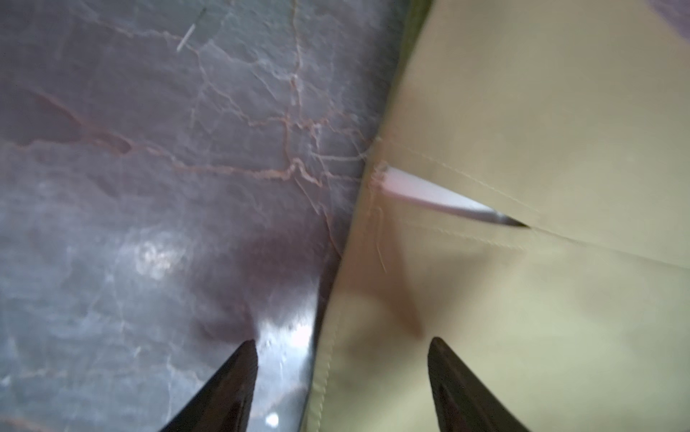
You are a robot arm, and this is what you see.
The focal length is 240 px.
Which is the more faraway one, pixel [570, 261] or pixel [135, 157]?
pixel [570, 261]

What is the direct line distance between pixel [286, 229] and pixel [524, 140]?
about 99 millimeters

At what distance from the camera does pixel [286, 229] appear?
about 99 millimeters

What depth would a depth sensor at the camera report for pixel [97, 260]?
about 84 millimeters

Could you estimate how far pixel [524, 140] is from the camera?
about 94 millimeters

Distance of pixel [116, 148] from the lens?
about 80 millimeters

